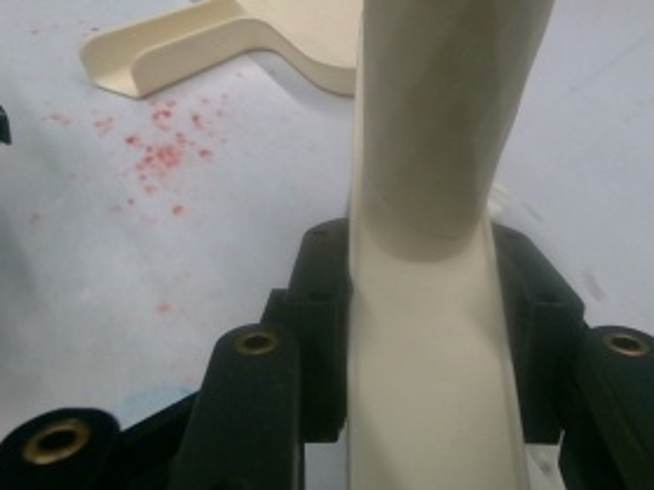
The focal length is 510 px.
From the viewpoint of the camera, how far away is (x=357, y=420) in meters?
0.08

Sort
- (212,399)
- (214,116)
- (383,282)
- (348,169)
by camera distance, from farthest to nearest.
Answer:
(214,116)
(348,169)
(383,282)
(212,399)

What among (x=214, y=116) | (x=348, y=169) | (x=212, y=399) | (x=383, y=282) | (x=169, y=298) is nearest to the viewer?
(x=212, y=399)

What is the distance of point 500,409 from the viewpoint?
7.4cm

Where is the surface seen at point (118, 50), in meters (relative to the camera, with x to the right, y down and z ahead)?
(-0.100, -0.094, 0.255)

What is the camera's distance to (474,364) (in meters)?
0.08

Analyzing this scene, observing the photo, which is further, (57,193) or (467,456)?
(57,193)

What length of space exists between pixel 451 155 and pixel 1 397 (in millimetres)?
171

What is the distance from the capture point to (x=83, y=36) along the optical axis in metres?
0.29

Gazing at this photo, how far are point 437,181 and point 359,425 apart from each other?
4.1 centimetres

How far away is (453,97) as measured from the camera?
7.2 centimetres

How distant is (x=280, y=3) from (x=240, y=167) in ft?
0.41

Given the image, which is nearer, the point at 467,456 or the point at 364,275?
the point at 467,456

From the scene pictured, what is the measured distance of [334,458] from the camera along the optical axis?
154 millimetres

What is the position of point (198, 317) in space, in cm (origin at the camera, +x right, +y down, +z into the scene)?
(-4.6, 2.6, 18.7)

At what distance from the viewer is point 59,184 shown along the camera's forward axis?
229 mm

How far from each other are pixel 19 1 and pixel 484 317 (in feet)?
1.13

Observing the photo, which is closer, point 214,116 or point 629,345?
point 629,345

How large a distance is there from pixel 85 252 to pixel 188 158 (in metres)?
0.06

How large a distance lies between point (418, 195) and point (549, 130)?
0.17 m

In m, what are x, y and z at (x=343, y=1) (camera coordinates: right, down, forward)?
(0.010, -0.141, 0.294)

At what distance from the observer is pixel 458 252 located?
0.306 ft

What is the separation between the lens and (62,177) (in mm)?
231
